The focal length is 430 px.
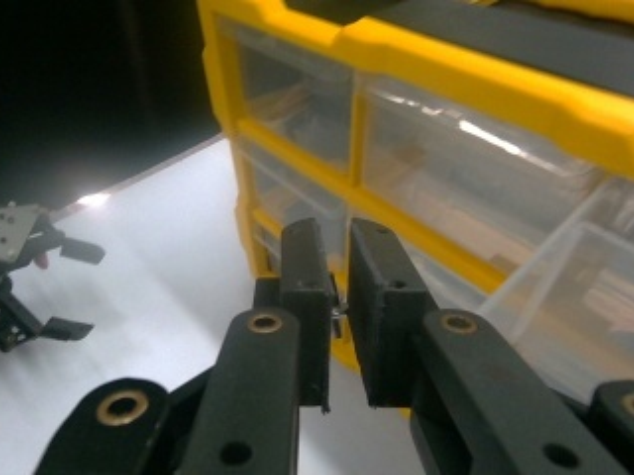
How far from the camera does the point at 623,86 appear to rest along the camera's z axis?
152 mm

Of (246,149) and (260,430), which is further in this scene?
(246,149)

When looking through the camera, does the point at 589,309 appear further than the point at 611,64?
Yes

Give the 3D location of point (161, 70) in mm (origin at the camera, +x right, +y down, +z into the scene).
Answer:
(-220, -236, 594)

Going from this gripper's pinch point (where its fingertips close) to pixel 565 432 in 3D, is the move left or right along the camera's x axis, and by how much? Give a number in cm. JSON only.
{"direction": "right", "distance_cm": 2.6}

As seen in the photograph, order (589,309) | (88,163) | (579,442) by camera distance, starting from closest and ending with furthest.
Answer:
(579,442), (589,309), (88,163)

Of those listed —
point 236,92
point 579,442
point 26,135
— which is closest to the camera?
point 579,442

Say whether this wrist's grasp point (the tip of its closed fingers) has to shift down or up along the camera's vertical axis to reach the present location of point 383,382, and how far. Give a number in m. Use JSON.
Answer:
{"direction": "down", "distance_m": 0.021}

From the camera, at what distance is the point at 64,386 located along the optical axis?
16.12 inches

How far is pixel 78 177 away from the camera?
1.954 ft

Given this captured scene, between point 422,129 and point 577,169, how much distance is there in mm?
73

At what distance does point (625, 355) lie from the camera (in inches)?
7.20

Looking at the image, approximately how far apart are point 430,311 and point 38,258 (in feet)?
1.466

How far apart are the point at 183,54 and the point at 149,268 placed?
314 mm

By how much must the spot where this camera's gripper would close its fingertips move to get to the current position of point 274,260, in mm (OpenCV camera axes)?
(-48, 18, 341)

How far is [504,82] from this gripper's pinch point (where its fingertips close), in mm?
105

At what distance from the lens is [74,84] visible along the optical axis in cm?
52.7

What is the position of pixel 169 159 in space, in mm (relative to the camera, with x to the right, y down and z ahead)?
(-237, -125, 676)

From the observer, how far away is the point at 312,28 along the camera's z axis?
0.222 meters

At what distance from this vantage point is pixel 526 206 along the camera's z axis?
190 millimetres

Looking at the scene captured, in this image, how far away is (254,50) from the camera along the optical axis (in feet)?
0.935

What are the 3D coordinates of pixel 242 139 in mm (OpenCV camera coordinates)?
(-60, -79, 344)

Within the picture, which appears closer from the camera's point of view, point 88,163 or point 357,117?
point 357,117

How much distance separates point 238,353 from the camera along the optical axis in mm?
64

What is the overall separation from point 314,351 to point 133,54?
0.598m

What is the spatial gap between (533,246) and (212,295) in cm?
36.1

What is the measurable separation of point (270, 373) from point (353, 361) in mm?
352
